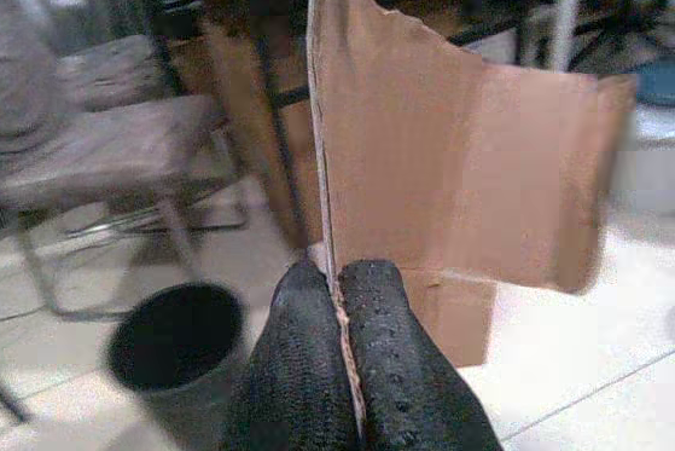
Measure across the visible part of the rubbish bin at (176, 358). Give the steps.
Actual size ≈ 24.3 cm
Edge pixels: (156, 418), (202, 283)
Apparent size = √((202 - 156)² + (418 - 283)²) = 143 px
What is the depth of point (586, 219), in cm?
17.6
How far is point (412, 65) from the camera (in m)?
0.150
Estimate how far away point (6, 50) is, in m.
1.065
